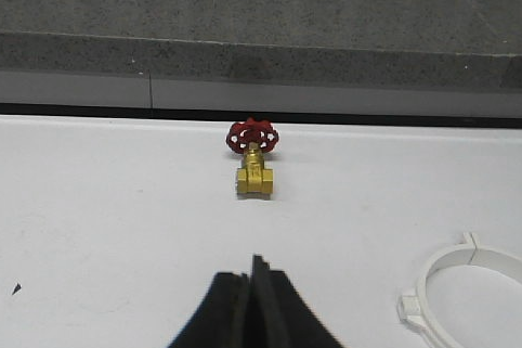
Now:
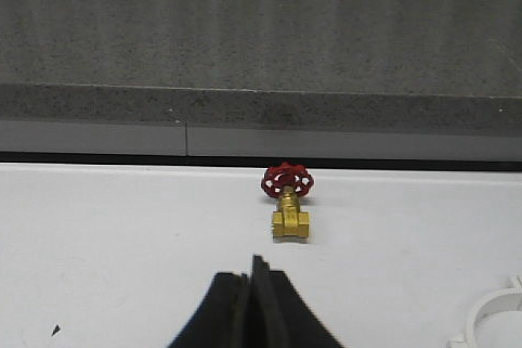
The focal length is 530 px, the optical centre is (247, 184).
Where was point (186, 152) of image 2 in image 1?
[151, 104]
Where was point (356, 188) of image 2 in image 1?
[322, 143]
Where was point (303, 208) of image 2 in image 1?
[268, 165]
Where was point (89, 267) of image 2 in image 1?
[50, 223]
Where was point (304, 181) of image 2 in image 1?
[270, 137]
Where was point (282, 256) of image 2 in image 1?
[246, 213]
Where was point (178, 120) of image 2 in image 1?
[141, 72]
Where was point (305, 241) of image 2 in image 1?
[269, 197]
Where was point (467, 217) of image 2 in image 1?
[427, 174]
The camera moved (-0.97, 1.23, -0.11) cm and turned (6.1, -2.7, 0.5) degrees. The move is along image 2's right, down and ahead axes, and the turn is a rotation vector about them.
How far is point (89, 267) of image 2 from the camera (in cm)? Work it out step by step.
Same point in image 1: (50, 223)
Lens distortion: small
With the camera's turn undone = (50, 223) rotated by (-6.1, 2.7, -0.5) degrees = (76, 281)
Disparity in y = 281 - 267 = 14 px
Pixels from centre = 281 - 184 = 97 px
Depth = (focal length · move down - pixels from centre · move ahead) / disparity = (530 · 1.23 - 97 · (-0.11)) / 14 = (651.9 - (-10.67)) / 14 = 662.57 / 14 = 47.3 cm
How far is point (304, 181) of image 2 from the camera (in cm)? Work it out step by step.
Same point in image 1: (270, 137)
Lens distortion: small
With the camera's turn undone = (270, 137) rotated by (-6.1, 2.7, -0.5) degrees = (295, 193)
Disparity in y = 193 - 181 = 12 px
Pixels from centre = 193 - 184 = 9 px
Depth = (focal length · move down - pixels from centre · move ahead) / disparity = (530 · 1.23 - 9 · (-0.11)) / 12 = (651.9 - (-0.99)) / 12 = 652.89 / 12 = 54.4 cm
